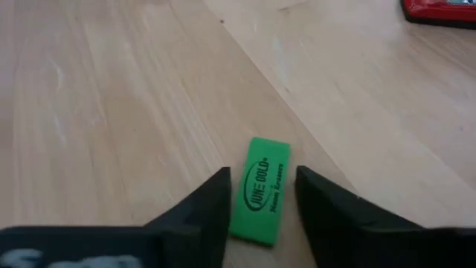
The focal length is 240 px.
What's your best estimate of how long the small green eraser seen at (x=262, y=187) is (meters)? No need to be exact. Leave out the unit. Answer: 0.04
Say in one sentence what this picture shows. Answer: A small green rectangular item with dark printed lettering lies on a light wooden surface, just beyond some dark gripper fingers.
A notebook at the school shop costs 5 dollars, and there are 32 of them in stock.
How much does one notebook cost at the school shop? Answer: 5 dollars
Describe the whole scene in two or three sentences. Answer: A pale wood-grain surface fills most of the view, with a small green rectangular block or packet lying on it. Part of a shiny red object with a dark edge shows in the top right corner. Blurry black gripper parts appear along the bottom edge.
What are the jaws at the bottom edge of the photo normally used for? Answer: Grasping and picking up objects
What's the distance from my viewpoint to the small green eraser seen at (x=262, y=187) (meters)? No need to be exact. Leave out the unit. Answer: 0.10
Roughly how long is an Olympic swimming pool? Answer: 50 metres
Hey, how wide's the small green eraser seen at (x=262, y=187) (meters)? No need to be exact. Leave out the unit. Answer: 0.02
